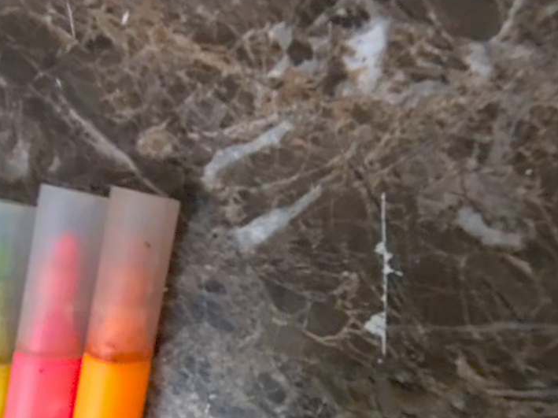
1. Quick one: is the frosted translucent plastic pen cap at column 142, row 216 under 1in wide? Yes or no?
yes
